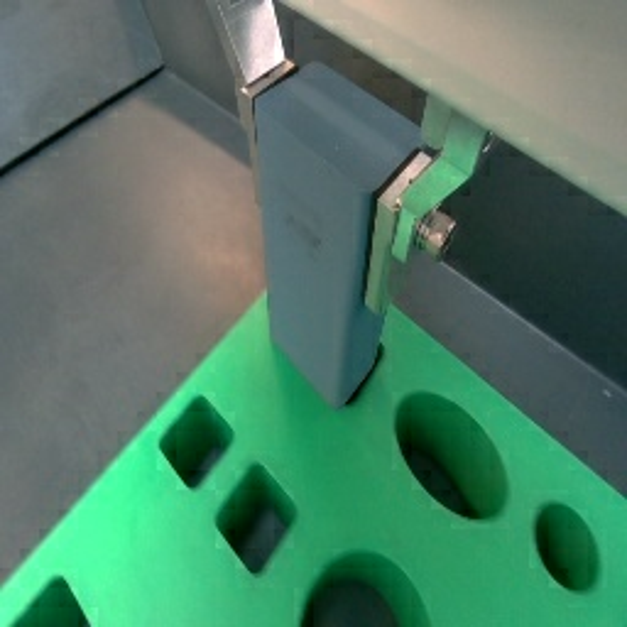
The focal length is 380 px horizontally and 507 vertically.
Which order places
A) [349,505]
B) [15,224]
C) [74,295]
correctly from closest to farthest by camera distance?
[349,505] → [74,295] → [15,224]

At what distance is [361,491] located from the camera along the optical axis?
6.57 inches

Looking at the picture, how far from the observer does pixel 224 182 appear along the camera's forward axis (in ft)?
1.094

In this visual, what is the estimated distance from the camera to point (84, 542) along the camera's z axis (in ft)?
0.509

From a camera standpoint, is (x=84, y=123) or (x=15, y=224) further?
(x=84, y=123)

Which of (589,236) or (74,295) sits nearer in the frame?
(589,236)

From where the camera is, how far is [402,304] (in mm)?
277

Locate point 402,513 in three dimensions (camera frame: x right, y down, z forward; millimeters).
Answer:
(41, 64, 163)

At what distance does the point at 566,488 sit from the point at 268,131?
17.1cm

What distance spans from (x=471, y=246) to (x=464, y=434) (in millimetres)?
124

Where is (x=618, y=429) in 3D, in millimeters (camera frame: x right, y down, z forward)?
(194, 55, 236)

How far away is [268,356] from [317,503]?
0.199ft

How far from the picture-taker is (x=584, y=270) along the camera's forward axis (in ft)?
0.770

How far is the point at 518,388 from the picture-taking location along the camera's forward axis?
0.248 meters

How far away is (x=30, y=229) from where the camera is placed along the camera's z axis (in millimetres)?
304

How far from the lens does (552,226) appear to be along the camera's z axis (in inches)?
9.27

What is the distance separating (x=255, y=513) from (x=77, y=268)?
19.8 centimetres

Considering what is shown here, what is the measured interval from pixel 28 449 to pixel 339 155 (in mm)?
228

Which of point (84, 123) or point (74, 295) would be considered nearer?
point (74, 295)

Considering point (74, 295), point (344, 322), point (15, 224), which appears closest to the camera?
point (344, 322)

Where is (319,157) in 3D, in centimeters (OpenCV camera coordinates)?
(0.4, -3.4, 11.1)

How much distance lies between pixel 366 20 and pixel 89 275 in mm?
271

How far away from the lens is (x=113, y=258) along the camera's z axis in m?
0.291
